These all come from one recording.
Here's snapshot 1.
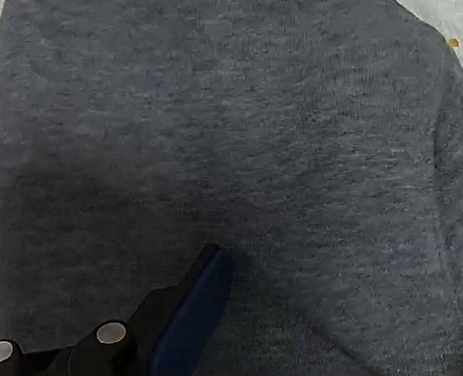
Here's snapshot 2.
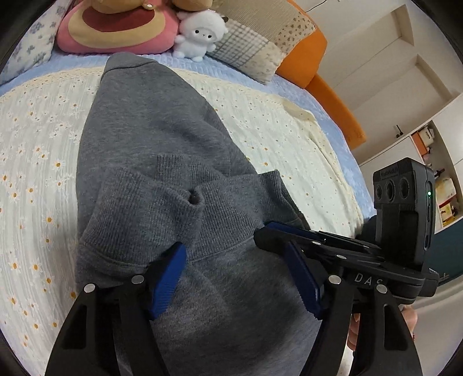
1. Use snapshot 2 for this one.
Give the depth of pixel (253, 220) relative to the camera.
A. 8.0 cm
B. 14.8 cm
B
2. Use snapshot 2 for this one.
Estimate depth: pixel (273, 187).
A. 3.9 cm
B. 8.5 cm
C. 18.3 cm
C
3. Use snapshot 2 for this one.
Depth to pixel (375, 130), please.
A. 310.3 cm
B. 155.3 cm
B
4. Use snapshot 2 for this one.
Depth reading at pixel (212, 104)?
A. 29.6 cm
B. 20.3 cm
A
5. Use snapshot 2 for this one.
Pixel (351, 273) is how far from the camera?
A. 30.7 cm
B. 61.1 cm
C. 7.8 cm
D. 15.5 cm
C
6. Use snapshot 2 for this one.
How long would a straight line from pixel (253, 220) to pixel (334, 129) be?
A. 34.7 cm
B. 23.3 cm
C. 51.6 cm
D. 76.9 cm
D
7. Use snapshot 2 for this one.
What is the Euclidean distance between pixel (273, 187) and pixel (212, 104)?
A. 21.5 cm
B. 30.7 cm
A
